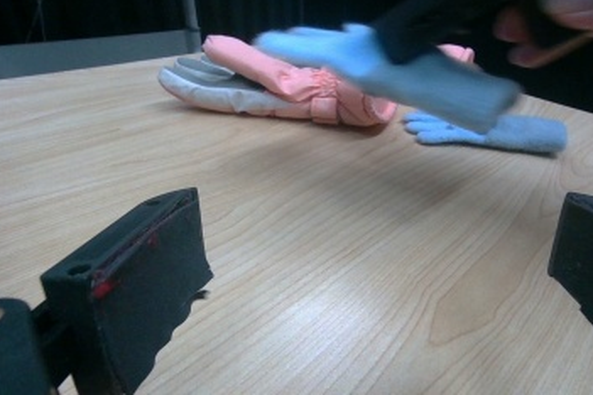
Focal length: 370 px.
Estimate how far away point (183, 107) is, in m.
0.34
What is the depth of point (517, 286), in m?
0.18
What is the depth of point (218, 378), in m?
0.13
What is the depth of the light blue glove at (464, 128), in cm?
30.0
